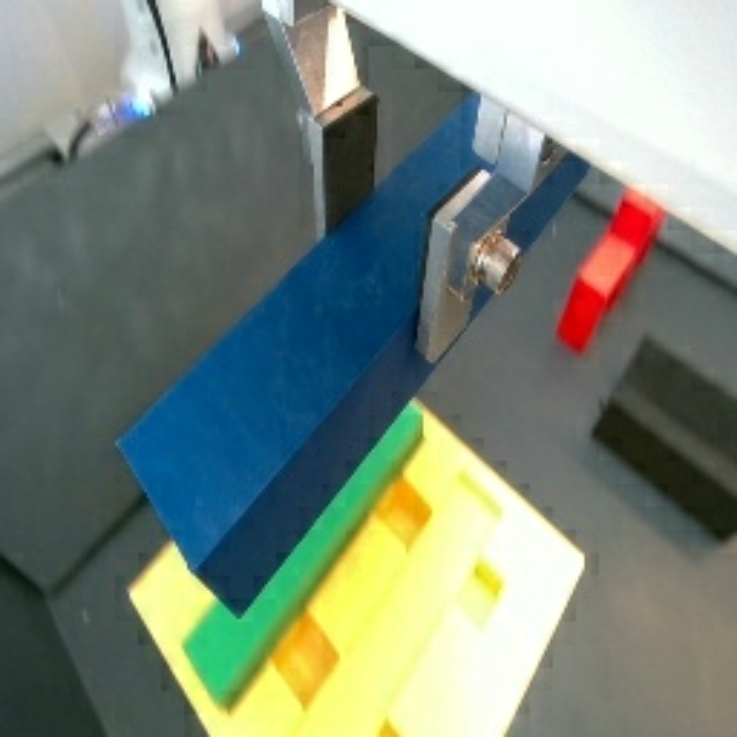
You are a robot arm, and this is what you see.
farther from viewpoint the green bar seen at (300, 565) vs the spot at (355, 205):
The green bar seen at (300, 565)
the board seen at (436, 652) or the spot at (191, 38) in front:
The board seen at (436, 652)
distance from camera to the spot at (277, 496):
0.13 m
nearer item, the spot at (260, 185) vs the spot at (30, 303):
The spot at (30, 303)
